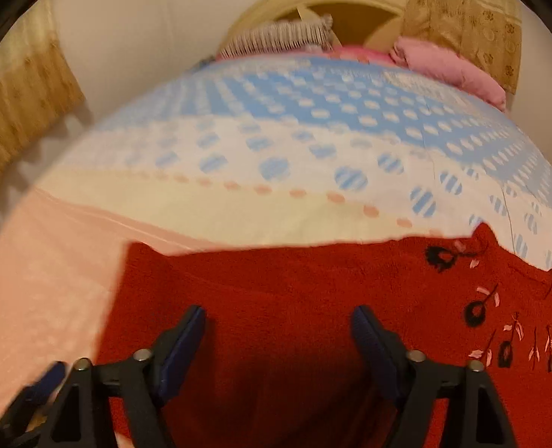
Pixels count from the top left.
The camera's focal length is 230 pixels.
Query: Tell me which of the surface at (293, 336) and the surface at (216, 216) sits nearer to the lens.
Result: The surface at (293, 336).
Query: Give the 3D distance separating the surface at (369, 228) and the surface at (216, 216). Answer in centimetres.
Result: 12.5 centimeters.
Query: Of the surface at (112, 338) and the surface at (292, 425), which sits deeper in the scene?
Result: The surface at (112, 338).
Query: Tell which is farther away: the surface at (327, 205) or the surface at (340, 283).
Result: The surface at (327, 205).
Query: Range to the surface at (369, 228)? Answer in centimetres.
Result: 17.0 centimeters.
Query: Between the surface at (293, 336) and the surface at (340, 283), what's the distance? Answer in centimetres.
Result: 4.5 centimeters.
